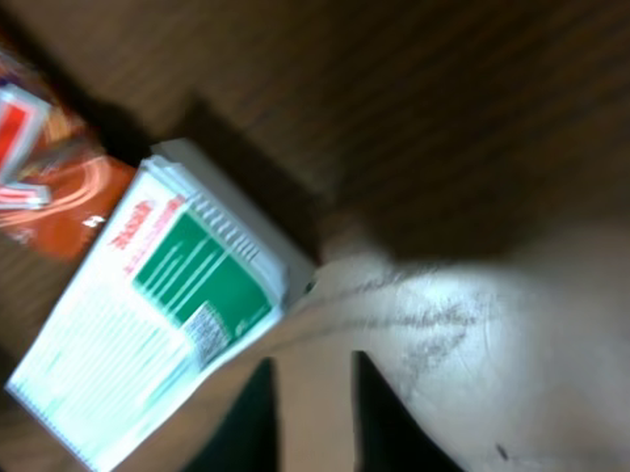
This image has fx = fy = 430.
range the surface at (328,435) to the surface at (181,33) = 0.133 m.
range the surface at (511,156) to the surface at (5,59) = 0.136 m.
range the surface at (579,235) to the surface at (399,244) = 0.041 m.
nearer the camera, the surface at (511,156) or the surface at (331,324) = The surface at (511,156).
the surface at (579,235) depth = 0.099 m.
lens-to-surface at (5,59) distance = 0.116 m.
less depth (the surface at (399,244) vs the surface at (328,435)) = The surface at (399,244).
